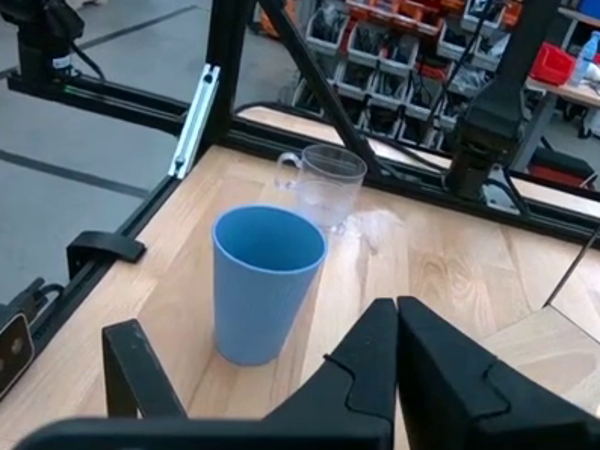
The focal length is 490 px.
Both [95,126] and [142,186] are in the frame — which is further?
[95,126]

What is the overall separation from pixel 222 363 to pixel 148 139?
2.239 m

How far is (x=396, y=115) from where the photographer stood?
7.567 feet

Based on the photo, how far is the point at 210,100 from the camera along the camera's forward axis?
0.622m

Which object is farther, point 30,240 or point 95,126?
point 95,126

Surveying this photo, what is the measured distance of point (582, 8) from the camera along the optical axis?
3717 millimetres

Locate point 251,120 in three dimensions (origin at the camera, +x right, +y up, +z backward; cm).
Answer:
(-7.1, 15.8, -75.2)

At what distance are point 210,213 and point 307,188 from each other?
0.110 meters

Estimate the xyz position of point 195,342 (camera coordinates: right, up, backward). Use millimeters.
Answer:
(-81, -92, -393)

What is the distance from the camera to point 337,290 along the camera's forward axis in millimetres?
481

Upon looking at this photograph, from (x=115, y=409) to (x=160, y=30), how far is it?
4220 mm

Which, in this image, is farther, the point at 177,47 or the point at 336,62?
the point at 177,47

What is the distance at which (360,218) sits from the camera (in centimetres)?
60.4

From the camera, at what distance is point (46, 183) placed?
1.980 metres

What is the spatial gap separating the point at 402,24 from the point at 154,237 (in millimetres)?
1942

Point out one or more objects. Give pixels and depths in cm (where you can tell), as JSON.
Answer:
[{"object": "clear glass", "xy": [331, 186]}, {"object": "blue cup", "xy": [265, 283], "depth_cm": 32.3}]

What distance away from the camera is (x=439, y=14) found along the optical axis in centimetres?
214.1

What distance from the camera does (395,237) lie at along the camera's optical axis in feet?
1.915
